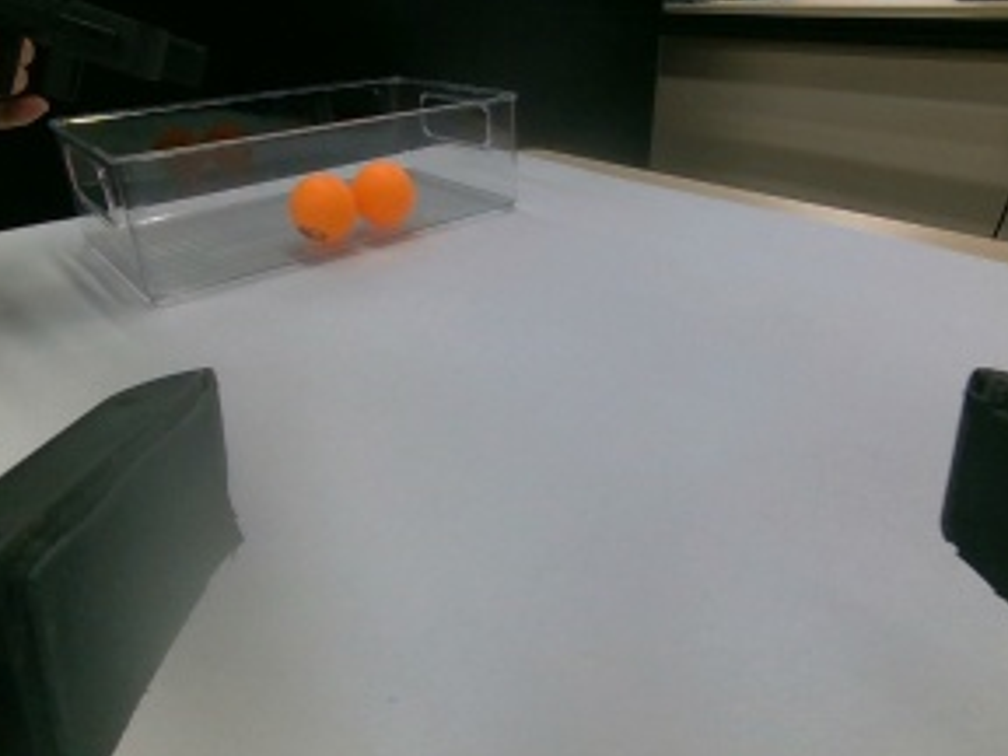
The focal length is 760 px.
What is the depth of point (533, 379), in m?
0.312
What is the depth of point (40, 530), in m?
0.060
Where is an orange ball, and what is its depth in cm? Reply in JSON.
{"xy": [386, 197], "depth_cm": 45.3}
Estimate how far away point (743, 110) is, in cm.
169.1
